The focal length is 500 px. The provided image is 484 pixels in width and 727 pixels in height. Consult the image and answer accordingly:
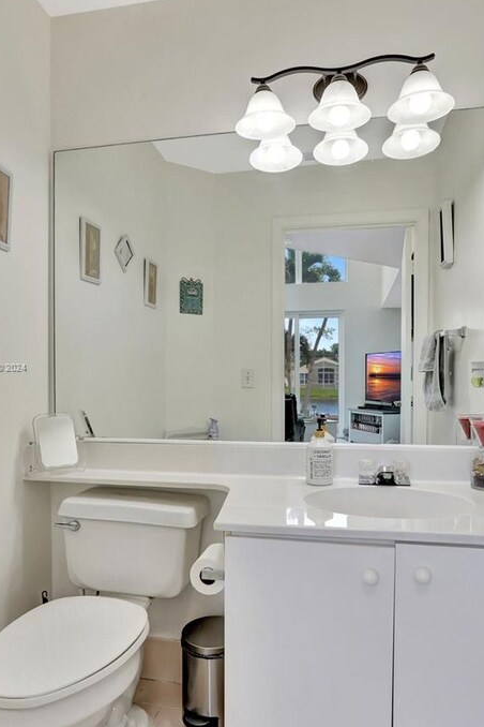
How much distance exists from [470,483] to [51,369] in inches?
59.1

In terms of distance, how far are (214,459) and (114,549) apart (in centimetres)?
44

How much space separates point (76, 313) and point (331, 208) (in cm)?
100

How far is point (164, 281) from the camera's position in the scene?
1.83 meters

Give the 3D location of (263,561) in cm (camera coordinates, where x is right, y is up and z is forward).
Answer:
(5, -47, 118)

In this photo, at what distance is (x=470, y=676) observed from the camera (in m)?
1.11

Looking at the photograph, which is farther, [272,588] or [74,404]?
[74,404]

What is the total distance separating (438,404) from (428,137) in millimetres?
852

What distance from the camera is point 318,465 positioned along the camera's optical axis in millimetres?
1567

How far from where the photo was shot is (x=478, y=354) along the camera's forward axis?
5.35 feet

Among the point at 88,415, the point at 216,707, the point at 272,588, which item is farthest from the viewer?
the point at 88,415

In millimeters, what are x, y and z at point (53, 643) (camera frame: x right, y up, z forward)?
(-490, -726, 1284)

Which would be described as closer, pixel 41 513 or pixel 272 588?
pixel 272 588

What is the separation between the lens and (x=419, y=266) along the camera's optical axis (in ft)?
5.49

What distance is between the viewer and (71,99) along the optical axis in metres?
1.88

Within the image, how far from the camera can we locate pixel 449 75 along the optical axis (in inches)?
64.3

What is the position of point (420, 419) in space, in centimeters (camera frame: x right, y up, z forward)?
(58, -19, 166)

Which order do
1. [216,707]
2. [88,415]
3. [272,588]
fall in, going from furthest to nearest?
[88,415]
[216,707]
[272,588]

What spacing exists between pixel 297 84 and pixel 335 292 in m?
0.72

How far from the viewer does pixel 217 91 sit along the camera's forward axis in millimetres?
1773

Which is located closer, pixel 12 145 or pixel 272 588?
pixel 272 588

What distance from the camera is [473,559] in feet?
3.62

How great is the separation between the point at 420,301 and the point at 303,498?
2.47ft
